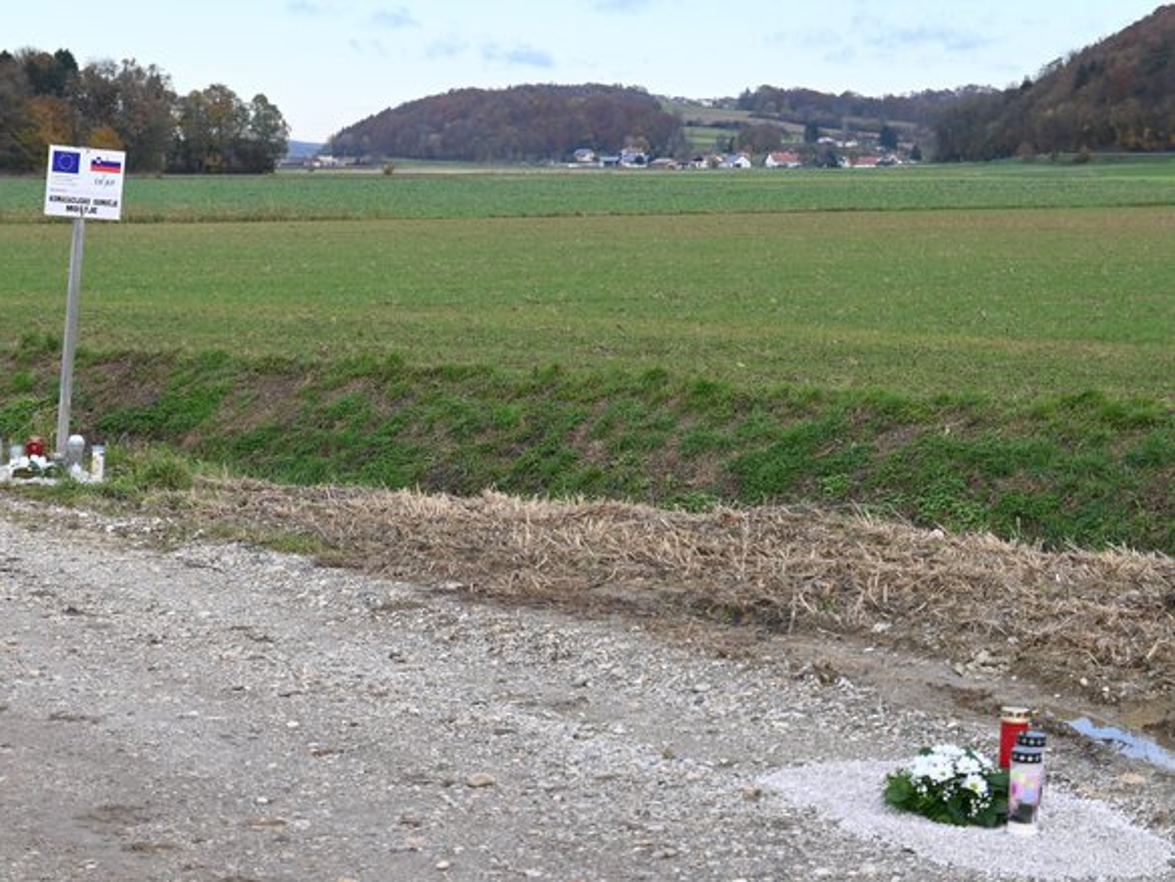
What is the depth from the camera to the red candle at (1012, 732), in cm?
755.5
